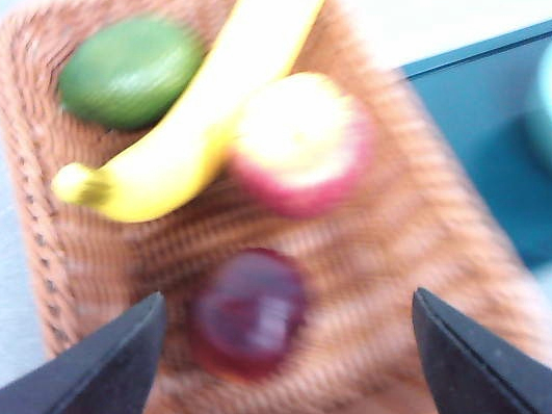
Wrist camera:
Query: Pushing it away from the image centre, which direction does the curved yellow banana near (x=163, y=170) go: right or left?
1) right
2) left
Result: 2
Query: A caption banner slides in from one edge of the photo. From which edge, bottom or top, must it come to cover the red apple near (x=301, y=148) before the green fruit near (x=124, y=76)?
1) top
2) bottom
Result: 2
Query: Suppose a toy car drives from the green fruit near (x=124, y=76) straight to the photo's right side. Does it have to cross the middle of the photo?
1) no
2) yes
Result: 2
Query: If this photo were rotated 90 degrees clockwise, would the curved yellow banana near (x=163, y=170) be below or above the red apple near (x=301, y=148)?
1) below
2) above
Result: 2
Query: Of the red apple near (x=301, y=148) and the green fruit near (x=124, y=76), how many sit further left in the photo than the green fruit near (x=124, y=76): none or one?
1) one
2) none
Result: 2
